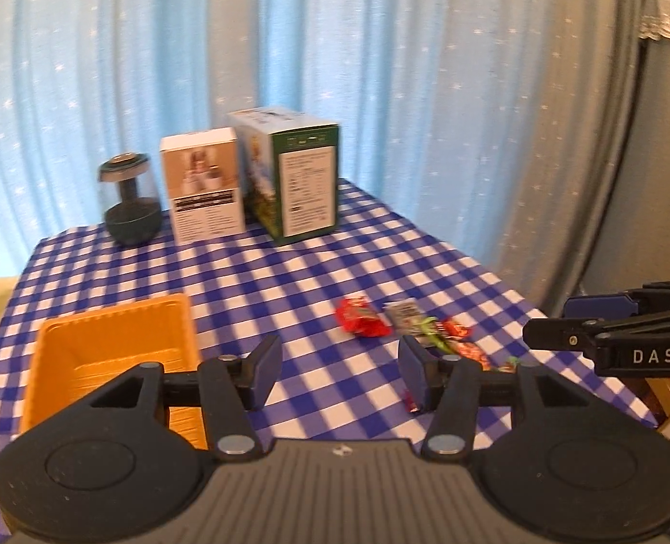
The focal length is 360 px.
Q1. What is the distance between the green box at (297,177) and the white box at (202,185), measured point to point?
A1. 17.3 centimeters

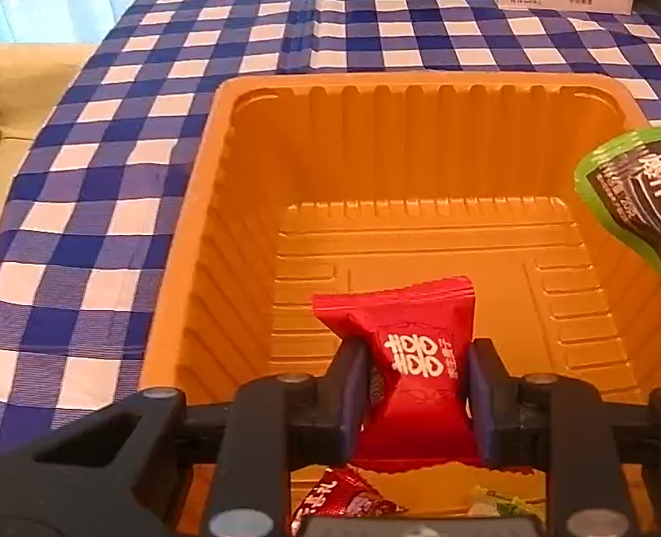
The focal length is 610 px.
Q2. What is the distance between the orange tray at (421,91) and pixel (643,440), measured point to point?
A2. 23.8 centimeters

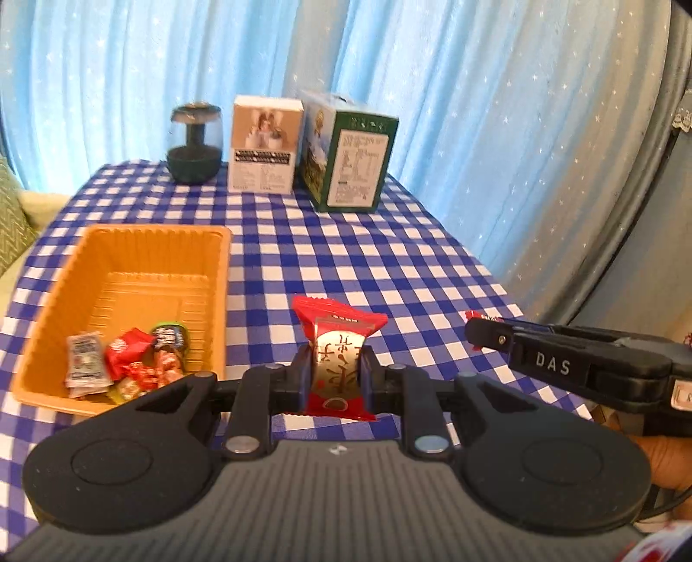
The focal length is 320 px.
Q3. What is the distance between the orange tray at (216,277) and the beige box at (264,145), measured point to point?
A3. 34.4 centimeters

